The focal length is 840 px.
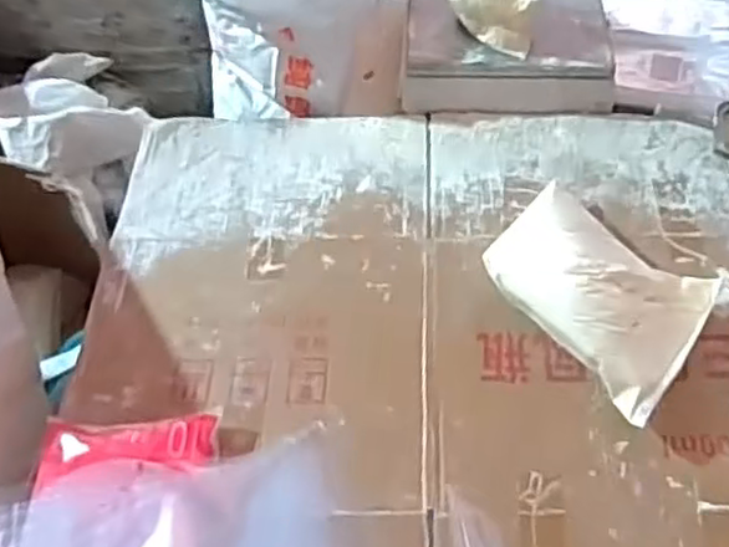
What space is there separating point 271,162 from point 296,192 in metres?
0.069

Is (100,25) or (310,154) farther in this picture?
(100,25)

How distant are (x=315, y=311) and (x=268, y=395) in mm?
128

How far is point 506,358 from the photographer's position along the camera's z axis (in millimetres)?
1071

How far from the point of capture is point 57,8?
1.688 metres

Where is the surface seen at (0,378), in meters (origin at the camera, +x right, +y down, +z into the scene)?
(-0.476, 0.133, 1.173)

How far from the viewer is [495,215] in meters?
1.189

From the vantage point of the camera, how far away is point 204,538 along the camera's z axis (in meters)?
0.953

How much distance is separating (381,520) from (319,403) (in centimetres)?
16.8

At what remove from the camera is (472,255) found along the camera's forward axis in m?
1.158

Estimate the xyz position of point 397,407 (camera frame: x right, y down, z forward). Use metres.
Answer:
(0.043, 0.158, 1.031)

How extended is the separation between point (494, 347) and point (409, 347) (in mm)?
109

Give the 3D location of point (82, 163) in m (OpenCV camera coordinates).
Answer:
(-0.474, -0.192, 1.455)

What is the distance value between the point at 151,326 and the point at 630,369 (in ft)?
2.001

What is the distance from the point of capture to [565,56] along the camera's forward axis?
1.240 meters

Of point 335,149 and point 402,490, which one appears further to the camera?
point 335,149

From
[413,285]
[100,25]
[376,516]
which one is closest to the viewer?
[376,516]

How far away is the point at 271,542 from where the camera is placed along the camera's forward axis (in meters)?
0.951

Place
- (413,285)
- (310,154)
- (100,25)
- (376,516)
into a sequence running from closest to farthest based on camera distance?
(376,516) → (413,285) → (310,154) → (100,25)

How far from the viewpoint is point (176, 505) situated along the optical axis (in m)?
0.974

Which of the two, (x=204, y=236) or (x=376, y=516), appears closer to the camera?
(x=376, y=516)

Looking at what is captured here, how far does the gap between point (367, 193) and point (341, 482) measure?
0.427m

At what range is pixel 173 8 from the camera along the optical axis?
5.620ft
